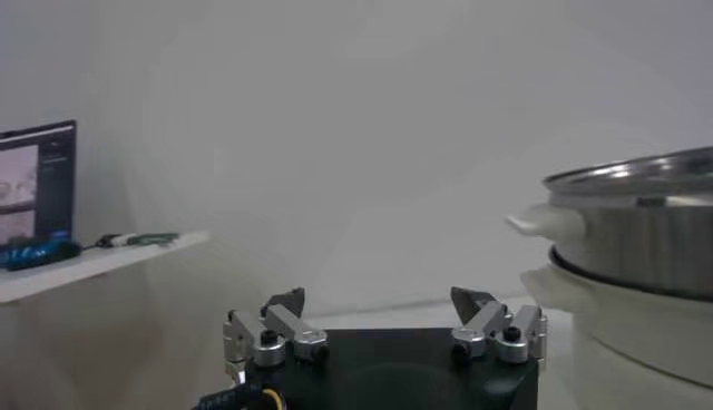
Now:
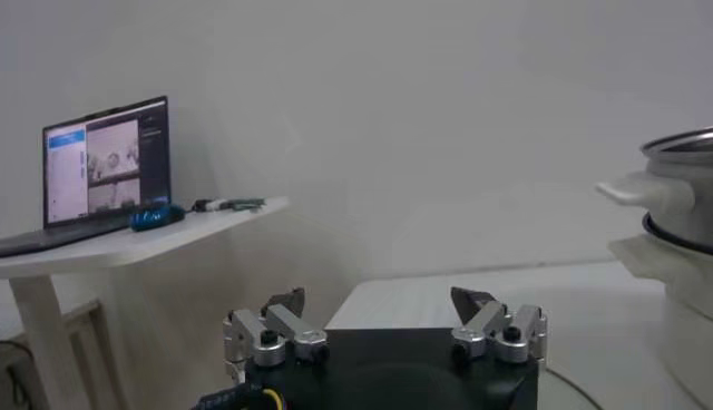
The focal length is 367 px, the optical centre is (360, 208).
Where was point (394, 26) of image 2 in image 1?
[323, 62]
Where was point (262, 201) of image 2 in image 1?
[176, 235]
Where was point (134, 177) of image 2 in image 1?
[27, 209]
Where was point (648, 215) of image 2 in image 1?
[554, 247]
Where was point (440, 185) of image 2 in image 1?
[370, 219]
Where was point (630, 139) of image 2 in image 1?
[543, 176]
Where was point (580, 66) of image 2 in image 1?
[497, 107]
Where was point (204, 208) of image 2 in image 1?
[110, 244]
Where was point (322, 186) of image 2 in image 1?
[249, 220]
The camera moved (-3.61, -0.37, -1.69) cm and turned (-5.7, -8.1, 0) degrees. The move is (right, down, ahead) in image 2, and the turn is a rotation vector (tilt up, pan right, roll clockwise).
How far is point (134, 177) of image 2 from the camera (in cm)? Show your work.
In image 1: (27, 209)
Lens distortion: small
Corrected for the turn = (27, 209) rotated by (5.7, 8.1, 0) degrees = (110, 174)
Shift in x = 110 − 134 = -24 px
Pixels from centre = 110 − 360 = -250 px
Depth = (focal length × move right − pixels from centre × move ahead) / shift = (367 × (-3.61) − (-250) × (-1.69)) / (-24) = (-1324.87 − 422.5) / (-24) = -1747.37 / (-24) = 72.8 cm
